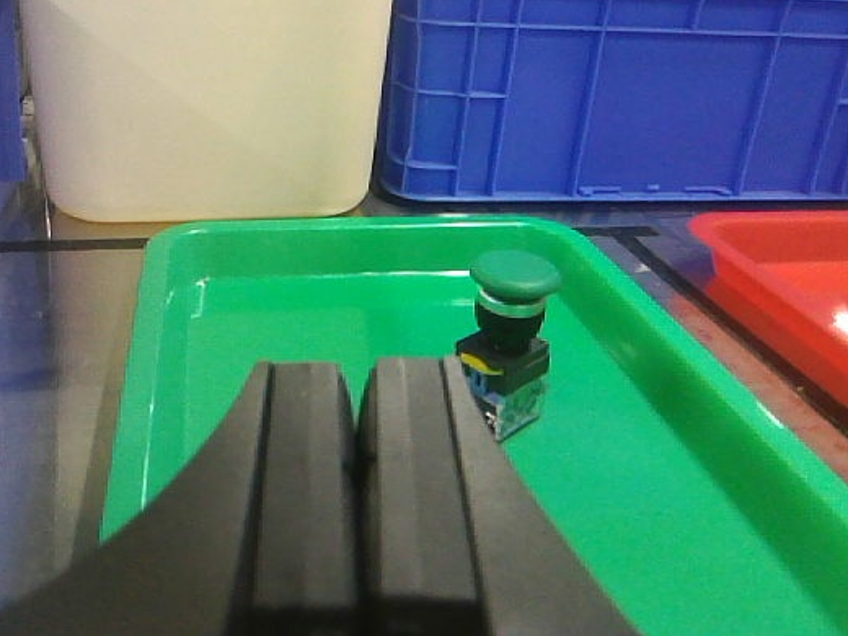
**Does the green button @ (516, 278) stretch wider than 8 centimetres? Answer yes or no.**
no

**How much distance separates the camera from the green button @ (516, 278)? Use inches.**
The depth is 12.7 inches.

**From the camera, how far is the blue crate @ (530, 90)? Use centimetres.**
The blue crate @ (530, 90) sits about 57.4 centimetres away.

